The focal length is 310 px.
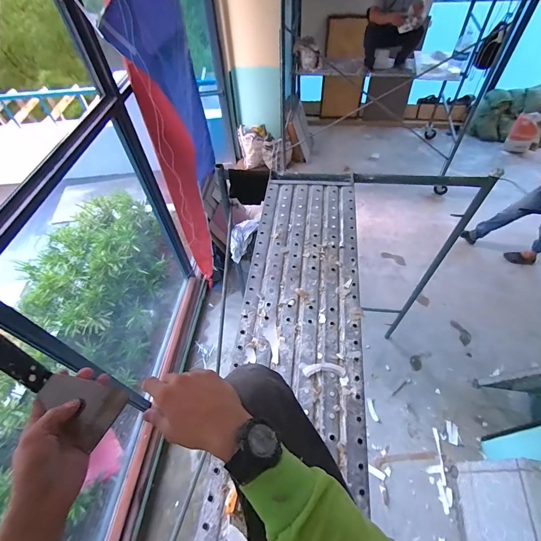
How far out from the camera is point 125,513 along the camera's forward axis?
1.829 m

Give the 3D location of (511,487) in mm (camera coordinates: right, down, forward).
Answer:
(1269, 1138, 1617)

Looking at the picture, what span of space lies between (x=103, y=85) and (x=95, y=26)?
263 millimetres

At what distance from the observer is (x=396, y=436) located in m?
2.171

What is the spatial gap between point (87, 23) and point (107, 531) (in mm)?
2629

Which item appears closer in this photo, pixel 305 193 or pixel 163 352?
pixel 305 193

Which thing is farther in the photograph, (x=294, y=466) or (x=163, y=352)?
(x=163, y=352)

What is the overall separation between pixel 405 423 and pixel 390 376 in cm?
33.8

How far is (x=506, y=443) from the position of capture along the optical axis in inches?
74.06

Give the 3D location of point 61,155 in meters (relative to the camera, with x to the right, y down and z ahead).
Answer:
(-0.840, -0.459, 1.225)

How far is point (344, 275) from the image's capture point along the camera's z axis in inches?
41.28

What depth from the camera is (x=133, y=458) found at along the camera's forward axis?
6.465 feet

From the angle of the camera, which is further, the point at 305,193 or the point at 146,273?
the point at 146,273

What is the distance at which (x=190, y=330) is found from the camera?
8.445ft

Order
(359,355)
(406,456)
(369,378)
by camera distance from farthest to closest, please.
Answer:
1. (369,378)
2. (406,456)
3. (359,355)

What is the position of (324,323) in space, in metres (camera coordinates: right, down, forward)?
(0.168, 0.163, 0.949)

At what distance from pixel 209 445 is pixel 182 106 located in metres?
2.457

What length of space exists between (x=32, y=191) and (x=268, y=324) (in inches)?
39.17

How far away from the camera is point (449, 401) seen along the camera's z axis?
7.739ft

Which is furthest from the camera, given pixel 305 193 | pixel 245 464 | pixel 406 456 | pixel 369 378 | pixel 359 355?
pixel 369 378

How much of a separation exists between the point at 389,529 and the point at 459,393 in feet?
3.639

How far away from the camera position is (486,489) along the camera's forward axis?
1776 millimetres

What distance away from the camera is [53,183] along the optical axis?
1213mm
